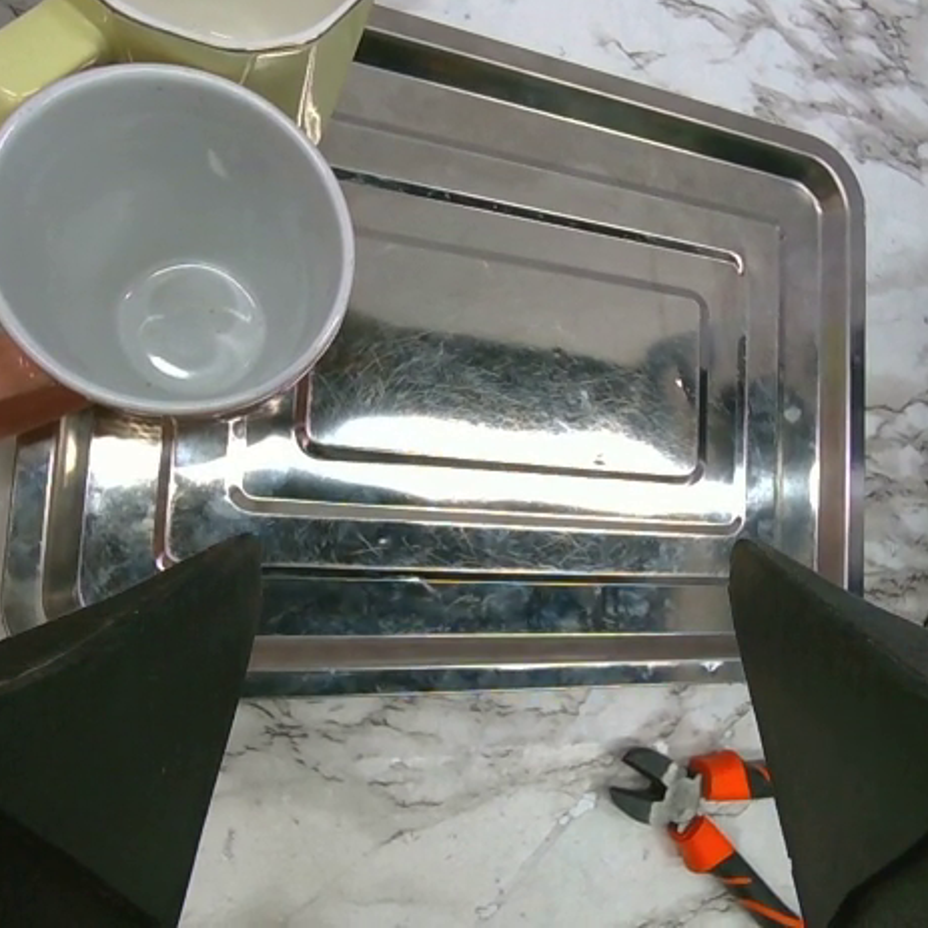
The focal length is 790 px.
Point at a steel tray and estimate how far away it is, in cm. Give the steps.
Location: (588, 377)
Edge pixels: (429, 689), (440, 27)
Size in pixels = √((440 − 429)² + (689 − 27)²) = 662 px
True size ≈ 26.1 cm
Depth = focal length × true size / size in pixels = 790 × 26.1 / 662 = 31.1 cm
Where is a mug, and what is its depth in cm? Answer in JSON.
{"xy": [159, 227], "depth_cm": 24.2}
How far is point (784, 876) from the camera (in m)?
0.358
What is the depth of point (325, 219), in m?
0.198
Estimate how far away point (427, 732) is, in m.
0.299
